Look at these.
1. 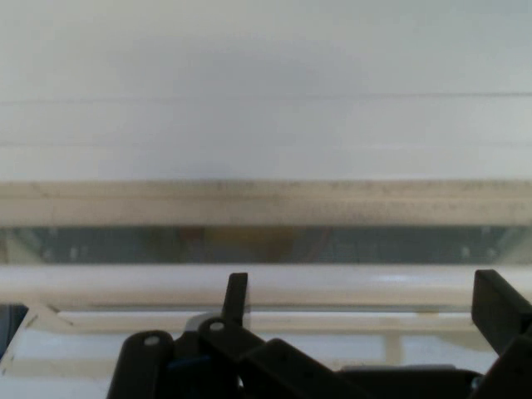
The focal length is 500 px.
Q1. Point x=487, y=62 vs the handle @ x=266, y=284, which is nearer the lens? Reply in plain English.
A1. The closer one is the handle @ x=266, y=284.

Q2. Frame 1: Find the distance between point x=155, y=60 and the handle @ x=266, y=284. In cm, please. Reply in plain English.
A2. Close to 14.6 cm.

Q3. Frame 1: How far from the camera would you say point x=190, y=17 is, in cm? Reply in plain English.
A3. That's 30.6 cm.

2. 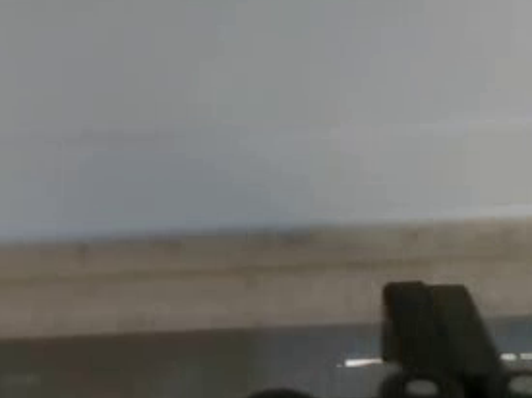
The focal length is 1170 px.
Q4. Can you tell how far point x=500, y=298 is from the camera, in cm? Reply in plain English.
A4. Its depth is about 24.2 cm.

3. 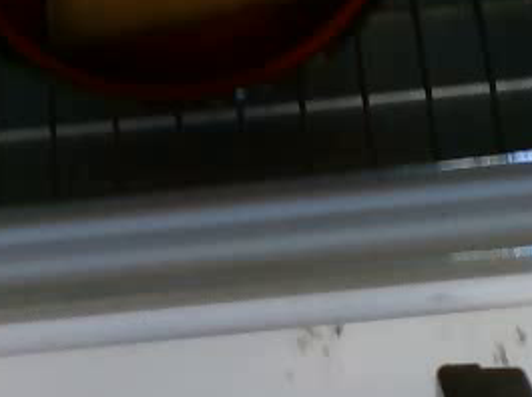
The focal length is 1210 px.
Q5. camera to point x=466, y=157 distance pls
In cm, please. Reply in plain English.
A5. Its depth is about 47.7 cm.

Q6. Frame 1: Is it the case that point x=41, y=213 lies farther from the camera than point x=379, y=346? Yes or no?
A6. No.

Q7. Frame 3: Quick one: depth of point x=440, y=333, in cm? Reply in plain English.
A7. Estimated at 46.5 cm.

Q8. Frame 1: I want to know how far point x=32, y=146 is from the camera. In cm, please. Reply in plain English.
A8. It's 26.8 cm away.

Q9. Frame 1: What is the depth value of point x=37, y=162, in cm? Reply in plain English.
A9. It's about 26.3 cm away.

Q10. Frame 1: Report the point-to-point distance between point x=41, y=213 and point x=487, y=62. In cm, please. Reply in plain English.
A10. Estimated: 26.6 cm.

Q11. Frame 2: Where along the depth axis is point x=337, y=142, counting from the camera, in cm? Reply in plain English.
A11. 21.8 cm, roughly.

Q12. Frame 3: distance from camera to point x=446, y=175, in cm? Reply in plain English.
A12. About 42.8 cm from the camera.

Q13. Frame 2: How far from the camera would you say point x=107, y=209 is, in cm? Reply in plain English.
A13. Estimated at 21.2 cm.

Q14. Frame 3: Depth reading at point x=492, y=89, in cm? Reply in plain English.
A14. Depth: 48.6 cm.

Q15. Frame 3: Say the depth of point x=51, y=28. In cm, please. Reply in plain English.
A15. 44.2 cm, roughly.

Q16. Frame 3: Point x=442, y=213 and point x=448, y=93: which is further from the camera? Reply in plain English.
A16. Point x=448, y=93 is further away.

